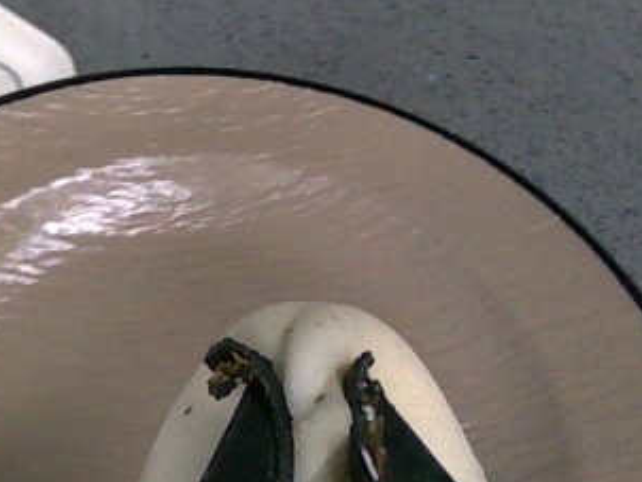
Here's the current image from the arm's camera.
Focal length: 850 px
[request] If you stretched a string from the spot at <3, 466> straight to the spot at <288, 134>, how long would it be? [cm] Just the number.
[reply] 12.5
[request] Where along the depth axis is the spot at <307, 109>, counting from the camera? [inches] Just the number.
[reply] 10.2
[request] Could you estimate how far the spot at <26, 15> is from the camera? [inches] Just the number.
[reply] 13.9
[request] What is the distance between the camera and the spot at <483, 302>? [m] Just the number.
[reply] 0.237
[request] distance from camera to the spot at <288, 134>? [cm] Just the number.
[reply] 25.8
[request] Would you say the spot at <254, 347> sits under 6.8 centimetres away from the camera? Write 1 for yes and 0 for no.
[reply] 0
